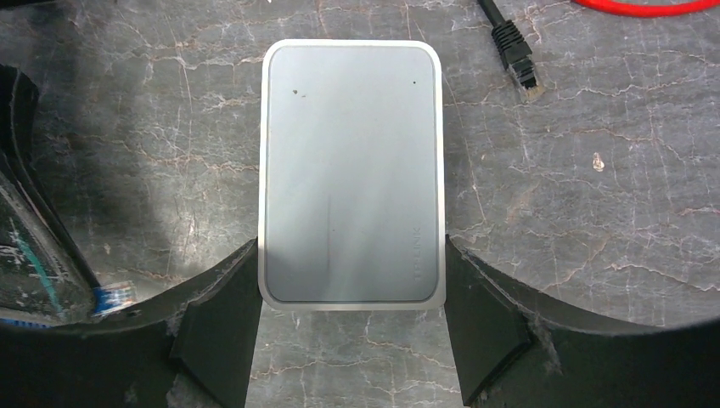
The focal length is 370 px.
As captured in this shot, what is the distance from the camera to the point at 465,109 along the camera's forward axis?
0.200 meters

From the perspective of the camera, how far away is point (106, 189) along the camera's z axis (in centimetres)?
19.1

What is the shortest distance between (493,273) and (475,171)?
0.103 metres

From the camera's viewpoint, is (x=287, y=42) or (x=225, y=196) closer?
(x=287, y=42)

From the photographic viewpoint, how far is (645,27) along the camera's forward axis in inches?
8.11

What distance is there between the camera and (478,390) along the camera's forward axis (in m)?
0.104

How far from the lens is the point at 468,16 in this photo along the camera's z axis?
20.2cm

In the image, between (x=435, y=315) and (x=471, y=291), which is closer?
(x=471, y=291)

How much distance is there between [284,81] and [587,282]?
18.6cm

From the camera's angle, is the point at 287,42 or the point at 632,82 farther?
the point at 632,82

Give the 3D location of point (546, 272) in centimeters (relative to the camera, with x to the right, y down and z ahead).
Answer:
(10.2, 3.6, 19.7)

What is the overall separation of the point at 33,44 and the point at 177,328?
214mm

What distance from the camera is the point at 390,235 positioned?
13.5cm

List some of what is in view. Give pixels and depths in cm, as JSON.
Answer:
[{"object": "switch", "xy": [352, 170], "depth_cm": 13.6}]

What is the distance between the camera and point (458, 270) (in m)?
0.123

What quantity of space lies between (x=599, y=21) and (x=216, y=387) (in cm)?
25.4

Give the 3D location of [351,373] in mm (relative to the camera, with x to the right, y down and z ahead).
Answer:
(-4, 88, 191)

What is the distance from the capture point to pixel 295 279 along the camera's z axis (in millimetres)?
134
